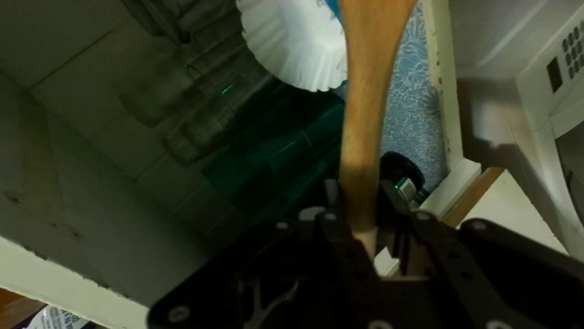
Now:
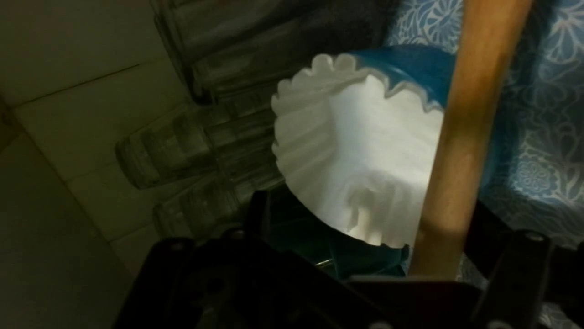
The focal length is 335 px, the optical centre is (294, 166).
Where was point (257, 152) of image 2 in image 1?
[227, 75]
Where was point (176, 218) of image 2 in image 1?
[182, 144]
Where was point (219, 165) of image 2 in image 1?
[203, 92]
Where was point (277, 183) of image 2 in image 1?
[249, 94]
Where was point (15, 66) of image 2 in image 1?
[20, 55]
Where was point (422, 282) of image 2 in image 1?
on the gripper
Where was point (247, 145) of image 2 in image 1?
[219, 71]
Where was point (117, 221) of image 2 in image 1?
[136, 162]
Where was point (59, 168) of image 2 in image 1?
[80, 130]
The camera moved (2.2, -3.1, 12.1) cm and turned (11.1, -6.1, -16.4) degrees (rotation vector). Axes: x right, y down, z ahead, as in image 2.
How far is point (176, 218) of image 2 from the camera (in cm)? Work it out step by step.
Same point in image 1: (182, 144)
Lens distortion: small
Without the rotation = (182, 144) rotated by (-11.1, 6.1, 16.4) degrees = (222, 183)
Disparity in x = 222 - 176 = 46 px
Pixels from centre = 222 - 294 = -72 px
Depth = (focal length × move right - pixels from centre × move ahead) / disparity = (335 × 2.2 - (-72) × 12.1) / 46 = (737 - (-871.2)) / 46 = 1608.2 / 46 = 35.0 cm
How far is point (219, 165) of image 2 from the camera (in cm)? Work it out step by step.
Same point in image 1: (203, 92)
Lens distortion: small
Without the rotation = (203, 92) rotated by (-11.1, 6.1, 16.4) degrees = (256, 142)
Disparity in x = 256 - 219 = 37 px
Pixels from centre = 256 - 294 = -38 px
Depth = (focal length × move right - pixels from centre × move ahead) / disparity = (335 × 2.2 - (-38) × 12.1) / 37 = (737 - (-459.8)) / 37 = 1196.8 / 37 = 32.3 cm
